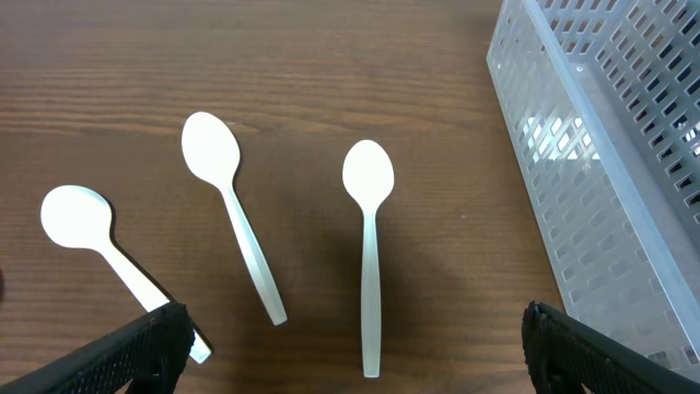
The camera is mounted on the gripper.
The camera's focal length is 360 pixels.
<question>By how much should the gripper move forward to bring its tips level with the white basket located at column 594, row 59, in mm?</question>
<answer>291 mm</answer>
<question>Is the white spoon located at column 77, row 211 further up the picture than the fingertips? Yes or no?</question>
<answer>yes</answer>
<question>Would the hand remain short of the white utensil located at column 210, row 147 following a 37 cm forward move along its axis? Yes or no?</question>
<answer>no</answer>
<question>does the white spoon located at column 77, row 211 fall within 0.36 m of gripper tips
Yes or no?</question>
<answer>yes</answer>
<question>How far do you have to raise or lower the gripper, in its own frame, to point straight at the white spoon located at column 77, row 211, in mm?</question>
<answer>down by 39 mm</answer>
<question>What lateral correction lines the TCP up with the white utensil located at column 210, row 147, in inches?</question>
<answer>left by 4.1 in</answer>
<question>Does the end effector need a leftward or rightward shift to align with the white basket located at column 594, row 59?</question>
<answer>right</answer>
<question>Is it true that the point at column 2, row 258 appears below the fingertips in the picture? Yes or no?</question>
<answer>no</answer>
